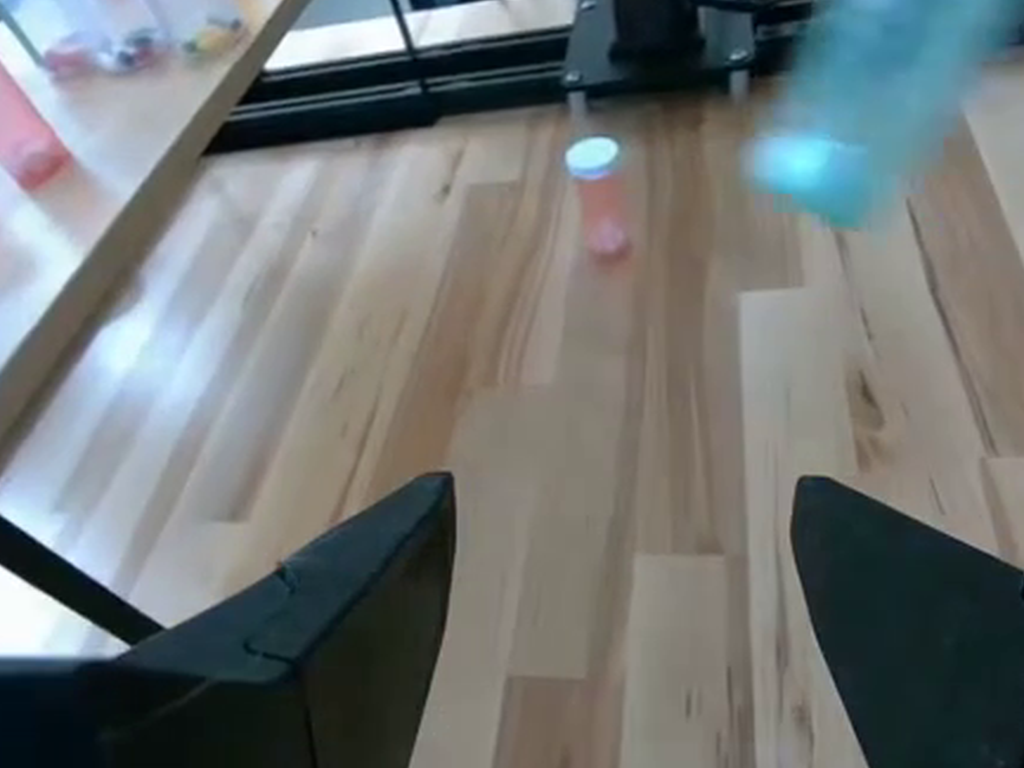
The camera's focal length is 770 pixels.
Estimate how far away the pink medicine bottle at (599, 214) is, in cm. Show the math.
True size ≈ 6.5 cm
Edges: (590, 137), (605, 259)
Size in the image = √((605 - 590)² + (259 - 137)²) = 123 px
Distance from the camera = focal length × true size / size in the image = 770 × 6.5 / 123 = 40.7 cm
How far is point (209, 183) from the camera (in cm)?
55.9
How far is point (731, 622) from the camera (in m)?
0.27
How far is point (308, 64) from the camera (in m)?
0.60
